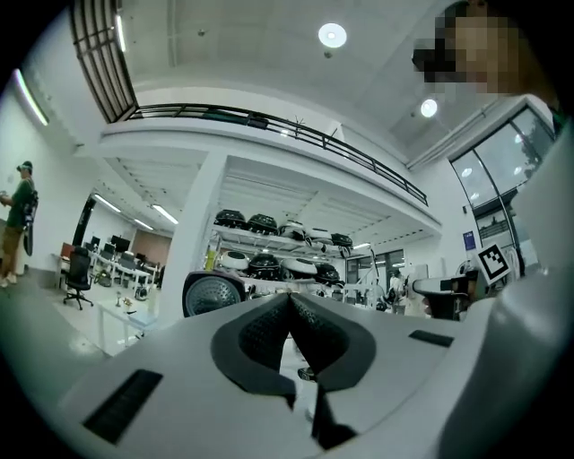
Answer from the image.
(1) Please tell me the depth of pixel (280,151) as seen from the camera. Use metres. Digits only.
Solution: 1.52
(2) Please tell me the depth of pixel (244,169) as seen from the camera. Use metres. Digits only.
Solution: 1.54
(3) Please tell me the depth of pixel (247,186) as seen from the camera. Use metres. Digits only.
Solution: 2.27
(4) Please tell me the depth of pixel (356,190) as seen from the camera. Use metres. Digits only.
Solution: 1.74
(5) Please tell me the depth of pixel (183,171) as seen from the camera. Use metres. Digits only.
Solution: 1.91
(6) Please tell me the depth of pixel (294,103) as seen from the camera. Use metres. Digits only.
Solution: 2.58
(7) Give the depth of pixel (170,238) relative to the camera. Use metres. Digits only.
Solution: 5.46
